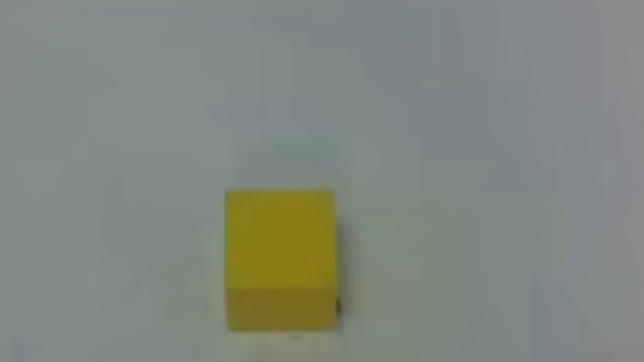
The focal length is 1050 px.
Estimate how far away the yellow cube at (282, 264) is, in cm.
39.6
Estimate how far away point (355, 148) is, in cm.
43.7
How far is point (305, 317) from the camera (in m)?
0.386
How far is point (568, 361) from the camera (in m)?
0.386
